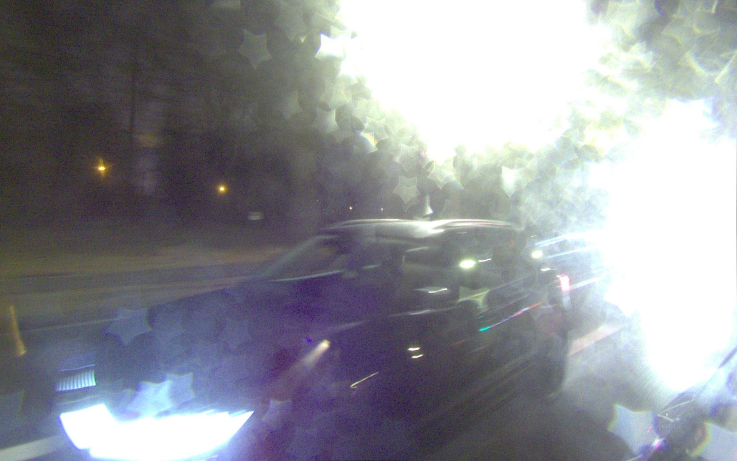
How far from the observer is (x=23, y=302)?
583cm

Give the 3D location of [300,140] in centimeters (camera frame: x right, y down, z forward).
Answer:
(-156, -204, 942)

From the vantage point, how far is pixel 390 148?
100 ft

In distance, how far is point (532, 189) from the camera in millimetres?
20405

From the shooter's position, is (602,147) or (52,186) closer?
(52,186)

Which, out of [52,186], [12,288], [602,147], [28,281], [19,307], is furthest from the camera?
[602,147]

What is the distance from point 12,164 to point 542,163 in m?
25.4

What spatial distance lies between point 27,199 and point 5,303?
1187cm

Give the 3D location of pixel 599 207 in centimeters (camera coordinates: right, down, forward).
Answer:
(3364, -256, 5425)

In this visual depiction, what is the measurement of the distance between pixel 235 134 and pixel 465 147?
35.0ft

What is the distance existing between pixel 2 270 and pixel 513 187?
21.2m

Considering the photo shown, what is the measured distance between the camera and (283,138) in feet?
33.3

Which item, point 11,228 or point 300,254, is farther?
point 11,228

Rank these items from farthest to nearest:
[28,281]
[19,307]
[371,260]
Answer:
[28,281] > [19,307] > [371,260]

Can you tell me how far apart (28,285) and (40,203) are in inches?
387

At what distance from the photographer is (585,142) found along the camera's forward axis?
25.3 meters

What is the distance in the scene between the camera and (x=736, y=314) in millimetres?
6670

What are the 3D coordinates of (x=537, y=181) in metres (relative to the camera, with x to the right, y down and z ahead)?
(9.26, -2.27, 20.29)

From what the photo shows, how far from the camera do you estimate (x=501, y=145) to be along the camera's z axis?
15.1m

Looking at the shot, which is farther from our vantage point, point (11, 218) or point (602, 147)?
point (602, 147)

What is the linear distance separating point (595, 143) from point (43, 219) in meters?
30.0

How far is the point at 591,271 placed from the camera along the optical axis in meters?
12.3

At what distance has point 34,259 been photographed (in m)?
10.8
